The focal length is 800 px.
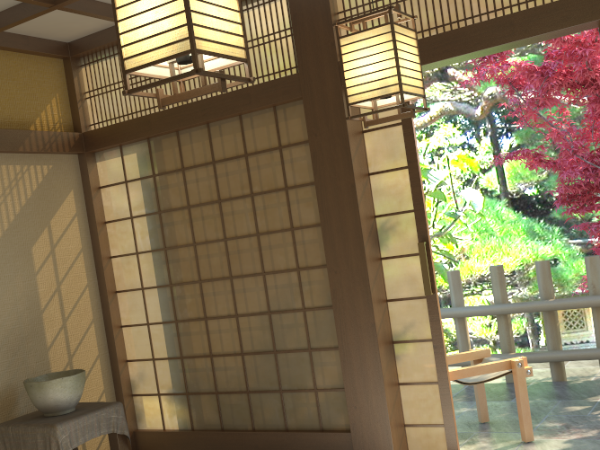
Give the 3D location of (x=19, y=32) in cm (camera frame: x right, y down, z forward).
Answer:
(-182, -124, 520)

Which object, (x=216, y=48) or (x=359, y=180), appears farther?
(x=359, y=180)

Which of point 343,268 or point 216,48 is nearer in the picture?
point 216,48

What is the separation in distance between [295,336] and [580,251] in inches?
243

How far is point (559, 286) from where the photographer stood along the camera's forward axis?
10.1 metres

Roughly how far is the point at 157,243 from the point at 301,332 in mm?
1239

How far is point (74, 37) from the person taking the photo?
216 inches

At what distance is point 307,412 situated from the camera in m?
4.89

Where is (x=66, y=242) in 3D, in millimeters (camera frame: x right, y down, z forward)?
(-1597, 117, 5405)

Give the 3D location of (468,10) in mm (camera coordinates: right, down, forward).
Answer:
(876, -1114, 4243)

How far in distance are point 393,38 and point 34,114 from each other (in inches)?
129

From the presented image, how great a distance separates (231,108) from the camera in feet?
16.2

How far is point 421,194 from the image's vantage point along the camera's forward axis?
4.53m

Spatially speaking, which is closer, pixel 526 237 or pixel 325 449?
pixel 325 449

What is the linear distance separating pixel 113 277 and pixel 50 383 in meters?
1.28

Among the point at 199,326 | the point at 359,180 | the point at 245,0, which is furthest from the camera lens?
the point at 199,326

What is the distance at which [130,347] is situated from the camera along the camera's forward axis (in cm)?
561

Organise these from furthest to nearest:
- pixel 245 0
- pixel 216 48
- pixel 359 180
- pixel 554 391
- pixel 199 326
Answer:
pixel 554 391
pixel 199 326
pixel 245 0
pixel 359 180
pixel 216 48

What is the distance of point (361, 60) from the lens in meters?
2.88

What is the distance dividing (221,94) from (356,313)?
62.7 inches

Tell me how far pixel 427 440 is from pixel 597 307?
265 centimetres

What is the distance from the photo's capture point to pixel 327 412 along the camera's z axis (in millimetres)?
4815

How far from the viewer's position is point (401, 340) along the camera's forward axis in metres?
4.65
